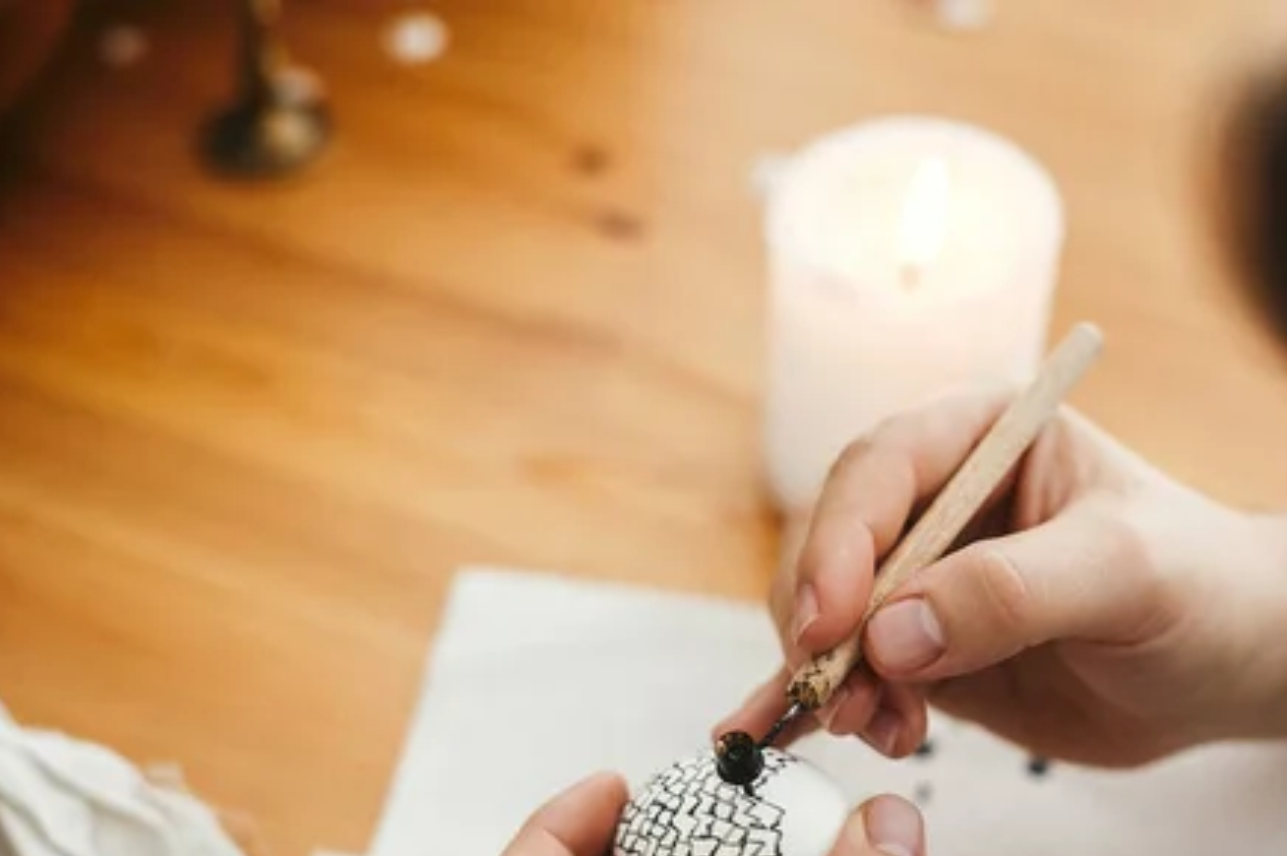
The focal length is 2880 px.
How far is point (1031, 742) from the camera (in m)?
0.693
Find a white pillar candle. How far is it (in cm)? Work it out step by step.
Pixel: (898, 281)
Opposite edges: (768, 482), (999, 137)
Apparent span = sqrt((999 - 768)^2 + (482 - 137)^2) = 415 px
Actual span: about 10.3 cm
Distance = focal length * actual span / apparent span = 2880 * 10.3 / 415 = 71.5 cm
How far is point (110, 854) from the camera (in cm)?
65.4
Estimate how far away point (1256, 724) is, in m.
0.686
